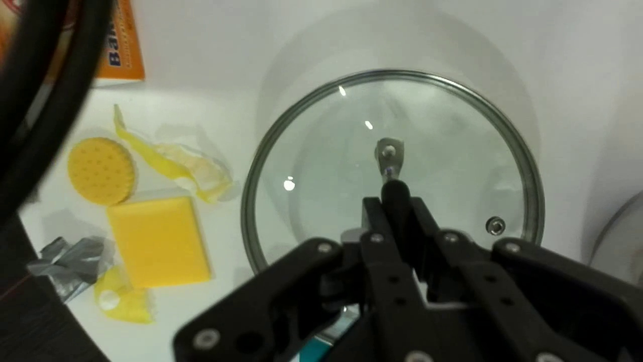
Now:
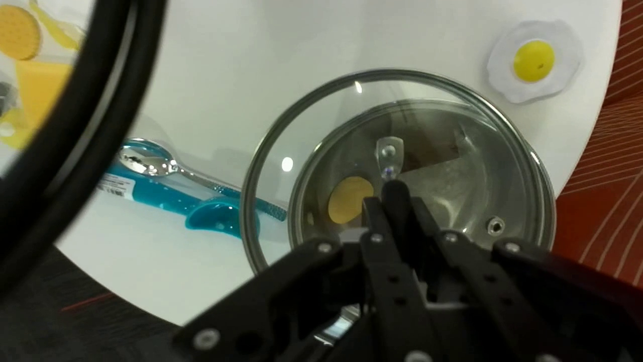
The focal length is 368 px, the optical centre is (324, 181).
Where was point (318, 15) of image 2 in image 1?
[545, 49]
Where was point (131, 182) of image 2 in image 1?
hidden
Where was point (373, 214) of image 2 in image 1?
on the gripper
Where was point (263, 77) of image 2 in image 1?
[463, 158]
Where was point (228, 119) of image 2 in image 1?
hidden
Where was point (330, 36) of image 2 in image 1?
[568, 76]
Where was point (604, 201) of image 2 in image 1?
out of view
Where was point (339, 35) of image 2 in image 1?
[584, 71]
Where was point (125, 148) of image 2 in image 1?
hidden
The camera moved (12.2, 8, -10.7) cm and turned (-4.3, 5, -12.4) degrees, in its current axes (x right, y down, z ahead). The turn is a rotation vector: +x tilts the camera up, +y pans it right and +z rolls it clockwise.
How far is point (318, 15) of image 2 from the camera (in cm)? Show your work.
Same point in image 1: (545, 49)
Lens distortion: small
With the camera's turn undone = (545, 49) rotated by (4.3, -5, 12.4) degrees = (533, 71)
Parallax in x = 533 - 318 = 215 px
Pixels from centre = 533 - 324 = 209 px
Depth = (focal length * move right - pixels from centre * move ahead) / parallax = (368 * 12.2 - 209 * (-10.7)) / 215 = (4489.6 - (-2236.3)) / 215 = 6725.9 / 215 = 31.3 cm
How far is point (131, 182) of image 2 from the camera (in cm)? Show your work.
Same point in image 1: hidden, so can't triangulate
Depth by eye ~ 35.0 cm
